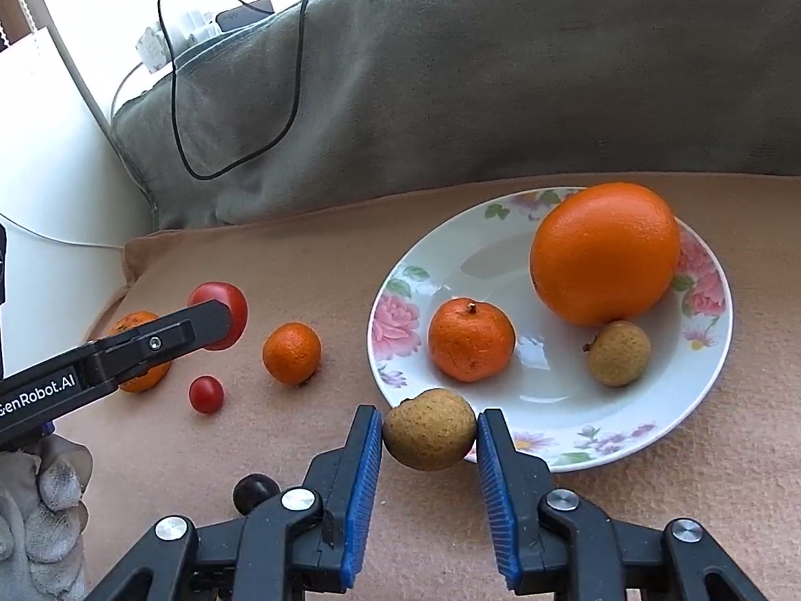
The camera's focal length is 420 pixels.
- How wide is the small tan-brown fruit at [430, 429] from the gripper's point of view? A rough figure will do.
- approximately 3 cm
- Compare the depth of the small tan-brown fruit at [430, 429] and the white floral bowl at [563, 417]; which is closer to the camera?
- the small tan-brown fruit
